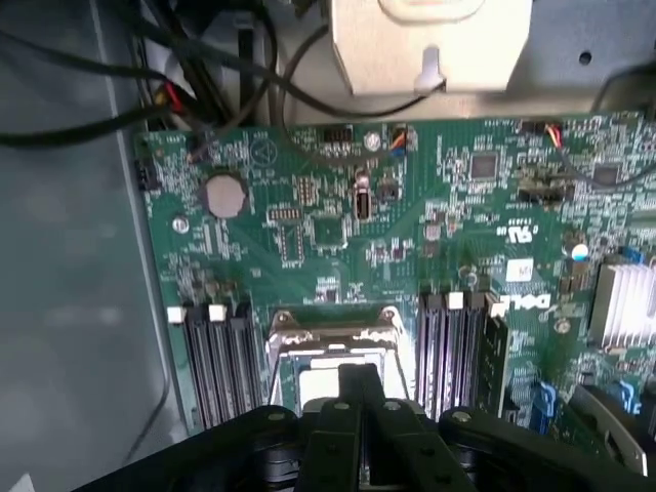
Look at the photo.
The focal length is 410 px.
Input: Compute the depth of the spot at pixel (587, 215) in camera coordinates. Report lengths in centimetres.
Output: 19.6 cm or so.
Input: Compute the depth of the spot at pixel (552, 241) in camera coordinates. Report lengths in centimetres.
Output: 20.0 cm or so.
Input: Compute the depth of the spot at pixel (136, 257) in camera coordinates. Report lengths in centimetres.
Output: 19.3 cm or so.
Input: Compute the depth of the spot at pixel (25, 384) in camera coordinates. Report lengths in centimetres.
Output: 11.8 cm or so.
